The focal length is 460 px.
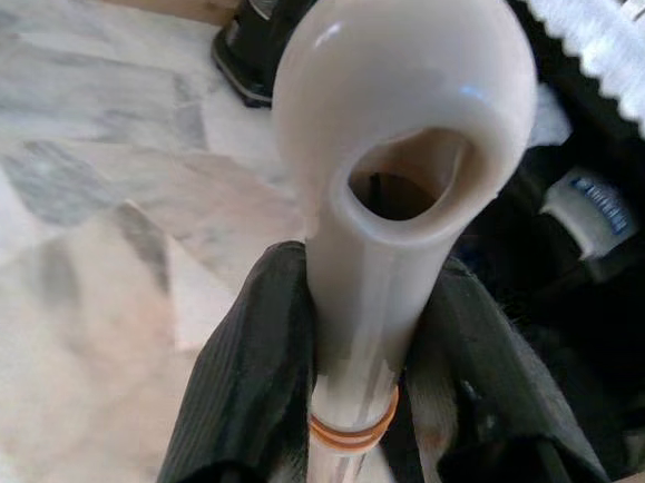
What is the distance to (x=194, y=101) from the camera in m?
1.140

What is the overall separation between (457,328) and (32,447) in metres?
0.769

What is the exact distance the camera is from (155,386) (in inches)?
30.63

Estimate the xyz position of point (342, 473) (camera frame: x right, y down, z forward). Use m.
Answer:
(0.005, 0.058, 0.114)

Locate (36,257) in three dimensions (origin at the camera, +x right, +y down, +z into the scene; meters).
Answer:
(-0.499, 0.028, 0.785)

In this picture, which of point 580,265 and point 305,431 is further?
point 580,265

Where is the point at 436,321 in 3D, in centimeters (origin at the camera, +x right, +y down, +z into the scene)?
(1.8, 1.2, 7.1)

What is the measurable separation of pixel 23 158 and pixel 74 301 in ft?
0.988

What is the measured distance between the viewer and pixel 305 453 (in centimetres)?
6.6

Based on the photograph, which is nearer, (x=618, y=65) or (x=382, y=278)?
(x=382, y=278)

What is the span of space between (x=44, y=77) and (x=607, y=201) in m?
1.209

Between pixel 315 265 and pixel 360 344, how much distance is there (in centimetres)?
1.8

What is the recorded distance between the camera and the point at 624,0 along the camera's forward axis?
90.2cm

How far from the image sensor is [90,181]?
887 millimetres

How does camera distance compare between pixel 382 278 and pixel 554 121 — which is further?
pixel 554 121

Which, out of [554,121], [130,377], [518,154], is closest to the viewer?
[518,154]

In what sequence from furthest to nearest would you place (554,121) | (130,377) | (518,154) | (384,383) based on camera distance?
(554,121)
(130,377)
(384,383)
(518,154)

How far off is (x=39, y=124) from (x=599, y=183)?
1.163 meters

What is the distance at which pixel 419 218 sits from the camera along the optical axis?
62 millimetres

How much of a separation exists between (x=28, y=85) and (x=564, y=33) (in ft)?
3.631

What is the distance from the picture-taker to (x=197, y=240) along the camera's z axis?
93.8cm

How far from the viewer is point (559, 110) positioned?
100.4 centimetres

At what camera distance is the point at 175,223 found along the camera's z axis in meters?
0.932
